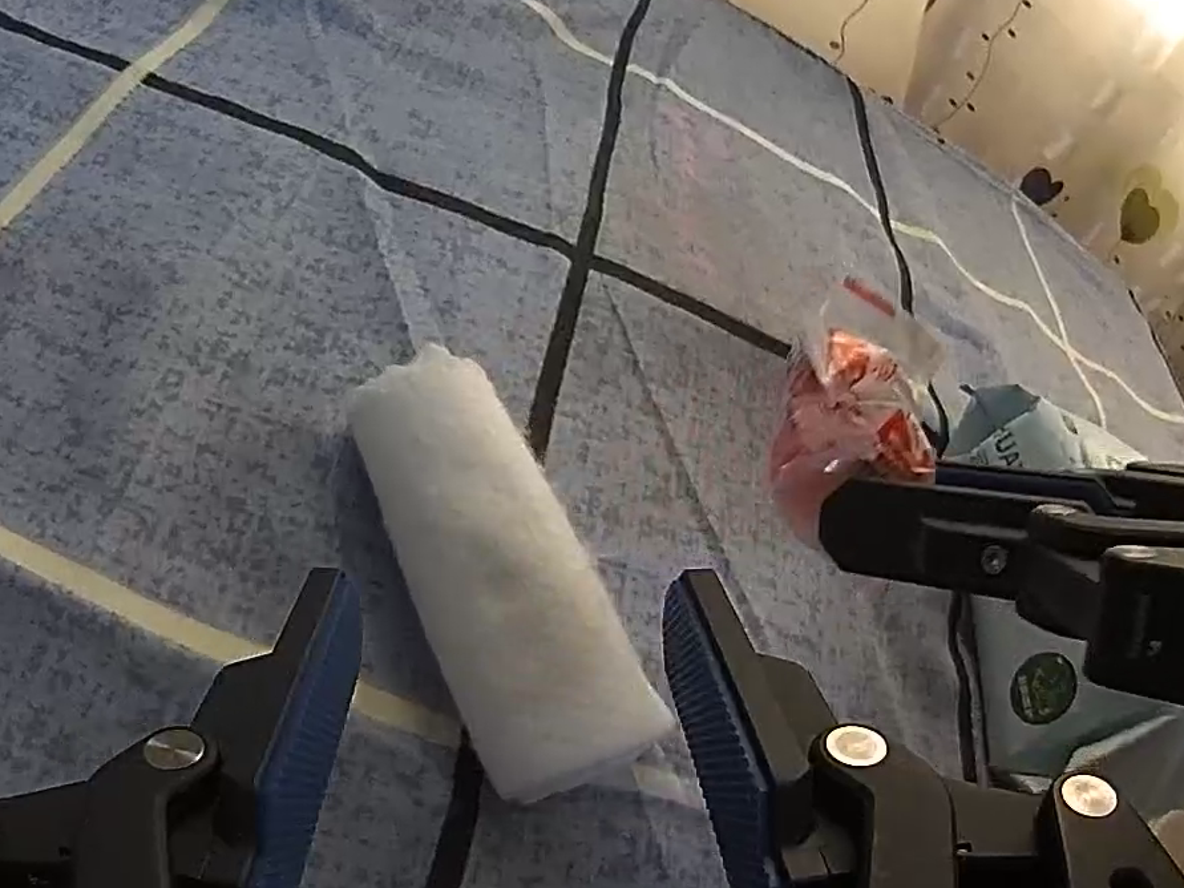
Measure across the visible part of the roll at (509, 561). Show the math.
Physical size ~ 3.7 cm
Edges: (418, 609), (572, 529)
Apparent size = sqrt((572 - 418)**2 + (609 - 529)**2) = 174 px
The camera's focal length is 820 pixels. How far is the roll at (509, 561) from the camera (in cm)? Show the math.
Distance from the camera = focal length * physical size / apparent size = 820 * 3.7 / 174 = 17.4 cm
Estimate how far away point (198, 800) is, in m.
0.070
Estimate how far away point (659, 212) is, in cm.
30.3
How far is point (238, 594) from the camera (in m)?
0.165
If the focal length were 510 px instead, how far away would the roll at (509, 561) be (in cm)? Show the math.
Distance from the camera = focal length * physical size / apparent size = 510 * 3.7 / 174 = 10.8 cm
